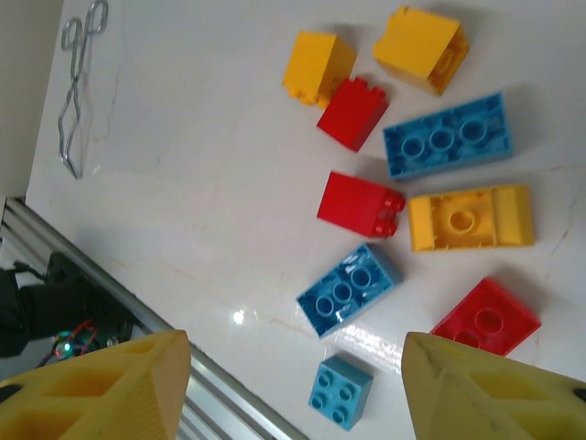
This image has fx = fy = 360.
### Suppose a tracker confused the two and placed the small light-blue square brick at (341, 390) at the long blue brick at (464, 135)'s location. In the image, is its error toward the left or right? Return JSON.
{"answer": "right"}

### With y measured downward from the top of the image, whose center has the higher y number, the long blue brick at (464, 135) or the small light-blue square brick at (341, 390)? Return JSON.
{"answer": "the small light-blue square brick"}

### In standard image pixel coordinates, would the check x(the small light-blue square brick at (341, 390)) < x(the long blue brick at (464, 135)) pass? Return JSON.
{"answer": "yes"}

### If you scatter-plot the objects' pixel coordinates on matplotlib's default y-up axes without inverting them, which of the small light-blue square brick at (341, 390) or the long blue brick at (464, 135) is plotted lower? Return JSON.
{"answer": "the long blue brick"}

